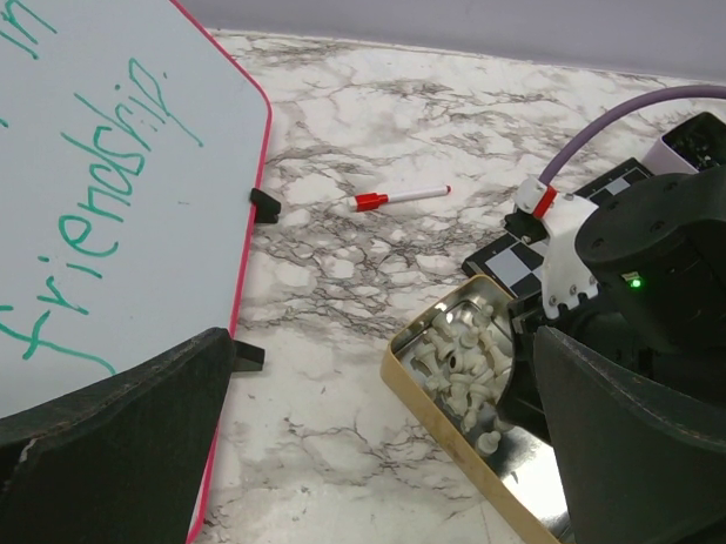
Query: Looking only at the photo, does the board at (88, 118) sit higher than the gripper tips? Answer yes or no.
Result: Yes.
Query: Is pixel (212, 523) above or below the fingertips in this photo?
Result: In the photo, pixel (212, 523) is below the fingertips.
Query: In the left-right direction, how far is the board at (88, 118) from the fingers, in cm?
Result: About 20 cm left.
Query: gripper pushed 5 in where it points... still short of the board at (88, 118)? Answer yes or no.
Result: yes
